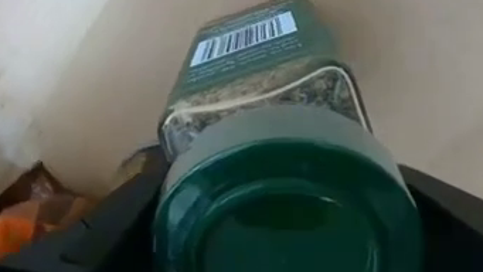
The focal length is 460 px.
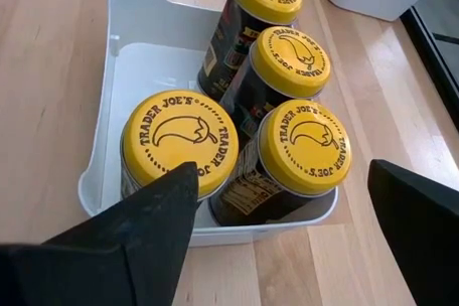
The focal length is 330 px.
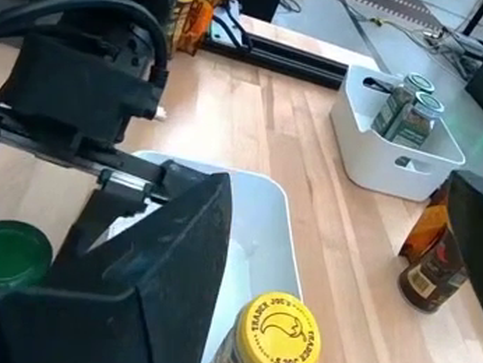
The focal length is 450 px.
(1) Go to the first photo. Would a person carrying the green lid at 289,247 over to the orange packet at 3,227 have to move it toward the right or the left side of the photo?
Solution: Left
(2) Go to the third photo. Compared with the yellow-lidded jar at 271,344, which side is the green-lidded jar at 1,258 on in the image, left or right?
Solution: Left
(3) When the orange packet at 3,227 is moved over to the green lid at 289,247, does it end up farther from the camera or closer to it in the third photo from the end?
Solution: Closer
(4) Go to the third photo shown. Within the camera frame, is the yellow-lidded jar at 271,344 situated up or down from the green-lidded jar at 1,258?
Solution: Down
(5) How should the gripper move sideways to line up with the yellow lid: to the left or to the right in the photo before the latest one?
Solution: Left
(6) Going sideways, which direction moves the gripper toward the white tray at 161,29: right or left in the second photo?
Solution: Left
